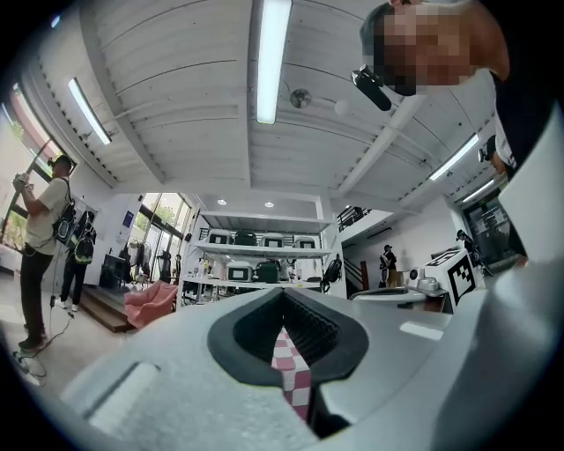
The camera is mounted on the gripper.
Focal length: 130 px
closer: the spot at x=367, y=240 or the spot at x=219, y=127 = The spot at x=219, y=127.
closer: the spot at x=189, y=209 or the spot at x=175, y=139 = The spot at x=175, y=139.
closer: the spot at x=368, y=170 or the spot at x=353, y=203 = The spot at x=368, y=170.
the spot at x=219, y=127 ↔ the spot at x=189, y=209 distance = 6.8 m.
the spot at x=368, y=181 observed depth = 2.4 m.
